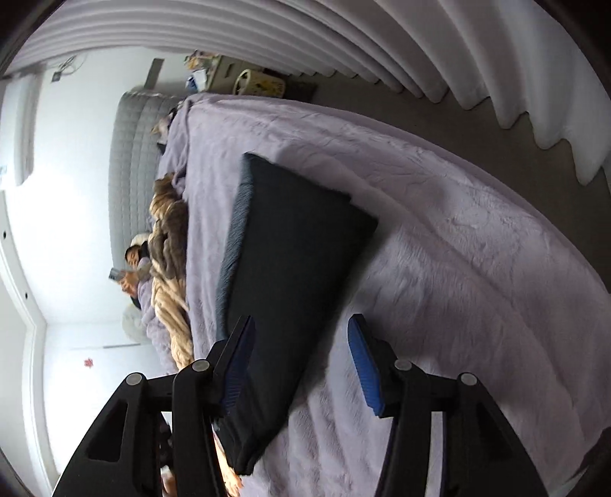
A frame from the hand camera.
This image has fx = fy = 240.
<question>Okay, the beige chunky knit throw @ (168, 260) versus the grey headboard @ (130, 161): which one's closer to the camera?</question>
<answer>The beige chunky knit throw.</answer>
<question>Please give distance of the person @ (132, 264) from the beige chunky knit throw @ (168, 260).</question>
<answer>86.5 centimeters.</answer>
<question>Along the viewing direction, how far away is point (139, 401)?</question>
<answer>5.2 centimeters.</answer>
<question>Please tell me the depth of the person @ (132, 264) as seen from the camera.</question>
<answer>120.4 centimeters.</answer>
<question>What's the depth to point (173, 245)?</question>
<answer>62.5 centimeters.</answer>
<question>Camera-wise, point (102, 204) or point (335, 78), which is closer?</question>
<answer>Point (335, 78).</answer>
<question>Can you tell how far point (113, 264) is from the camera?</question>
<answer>133.1 centimeters.</answer>
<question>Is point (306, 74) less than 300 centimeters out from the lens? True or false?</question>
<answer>True.</answer>
